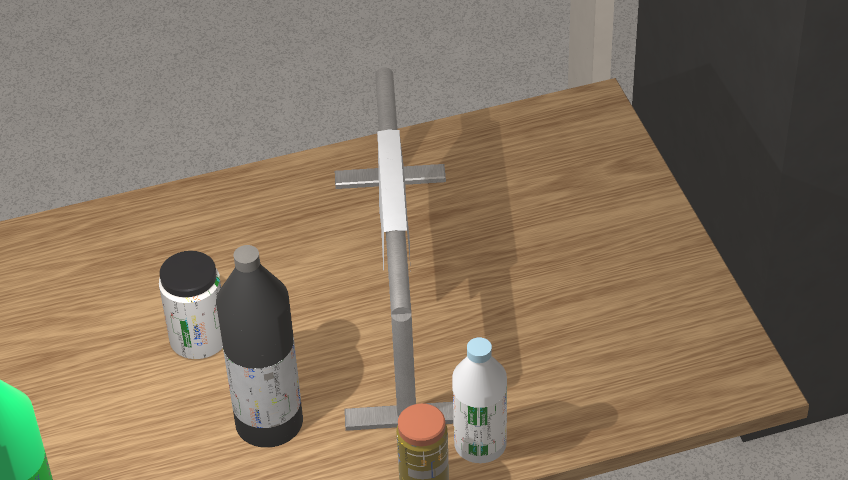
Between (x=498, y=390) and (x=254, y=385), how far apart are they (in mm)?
301

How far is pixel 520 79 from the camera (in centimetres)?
429.1

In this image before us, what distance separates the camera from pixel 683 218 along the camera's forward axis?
2721 millimetres

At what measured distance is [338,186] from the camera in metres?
2.777

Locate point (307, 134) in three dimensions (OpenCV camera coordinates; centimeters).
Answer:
(-25.4, -23.0, 418.4)

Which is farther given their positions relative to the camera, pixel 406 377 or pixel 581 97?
pixel 581 97

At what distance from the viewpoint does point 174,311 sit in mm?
2495

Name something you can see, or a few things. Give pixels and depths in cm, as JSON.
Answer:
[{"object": "jar", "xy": [422, 443], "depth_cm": 230.2}]

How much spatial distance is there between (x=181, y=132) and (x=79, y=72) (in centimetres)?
32.6

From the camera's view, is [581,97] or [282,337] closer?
[282,337]

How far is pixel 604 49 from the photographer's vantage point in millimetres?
4000

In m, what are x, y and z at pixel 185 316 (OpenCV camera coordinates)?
(-0.310, 0.099, 2.495)

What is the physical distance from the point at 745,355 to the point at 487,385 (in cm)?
40.6

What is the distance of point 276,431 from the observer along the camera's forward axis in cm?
243.5

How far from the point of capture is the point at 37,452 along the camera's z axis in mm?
2231

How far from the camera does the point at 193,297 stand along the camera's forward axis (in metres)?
2.476

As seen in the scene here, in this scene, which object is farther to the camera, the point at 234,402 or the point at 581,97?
the point at 581,97

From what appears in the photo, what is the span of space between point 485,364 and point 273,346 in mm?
257
